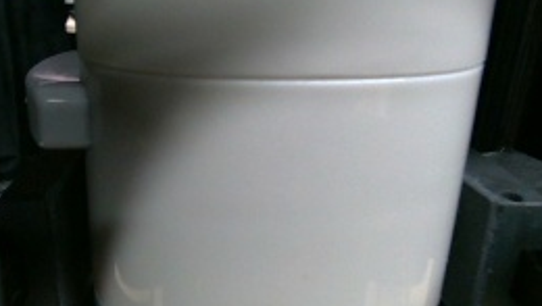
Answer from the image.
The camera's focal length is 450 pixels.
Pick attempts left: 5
Depth of pixel (326, 223) from the viewer?

roughly 65 mm

In terms of distance to the camera, which is greater: pixel (23, 19) or the lidded container located at (282, 157)?

pixel (23, 19)

I want to know how far the lidded container located at (282, 157) is from pixel (507, 234).

roughly 46 mm

how far away is pixel (334, 234) from the camera in this shot

roughly 66 mm

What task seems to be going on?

The gripper seems to be approaching or holding a large, pale, smooth object.

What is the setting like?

It is a close-up view with dark surroundings, and little of the setting can be seen.

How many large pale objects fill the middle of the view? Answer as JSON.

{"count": 1}

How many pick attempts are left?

There are 5 pick attempts left.

